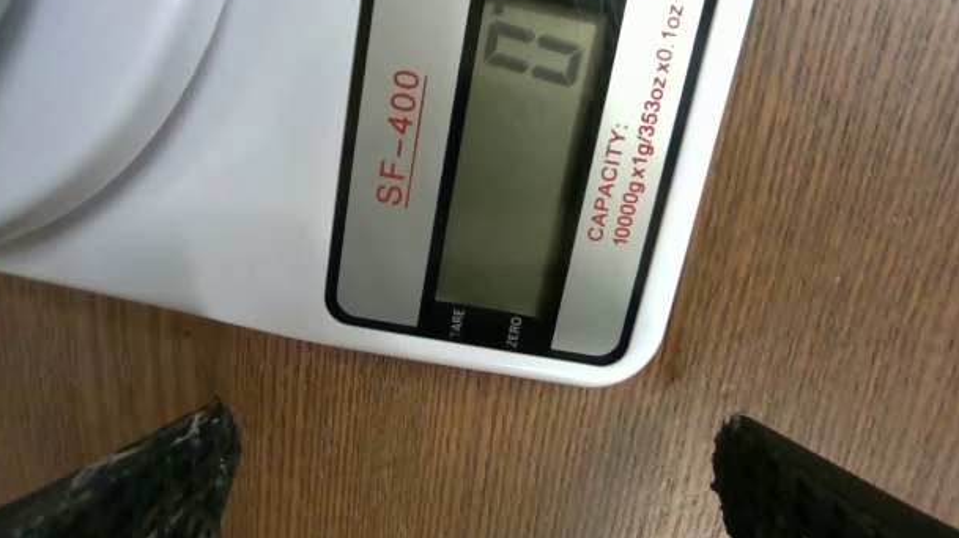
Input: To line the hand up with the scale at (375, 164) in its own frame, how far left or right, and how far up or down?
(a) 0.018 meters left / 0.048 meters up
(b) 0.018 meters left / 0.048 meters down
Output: (a) 0.018 meters left / 0.048 meters up
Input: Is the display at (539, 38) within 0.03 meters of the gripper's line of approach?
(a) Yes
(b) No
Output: (b) No
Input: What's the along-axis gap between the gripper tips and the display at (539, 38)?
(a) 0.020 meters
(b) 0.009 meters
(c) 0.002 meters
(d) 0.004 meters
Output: (a) 0.020 meters
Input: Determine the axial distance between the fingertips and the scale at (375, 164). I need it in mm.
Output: 14 millimeters.
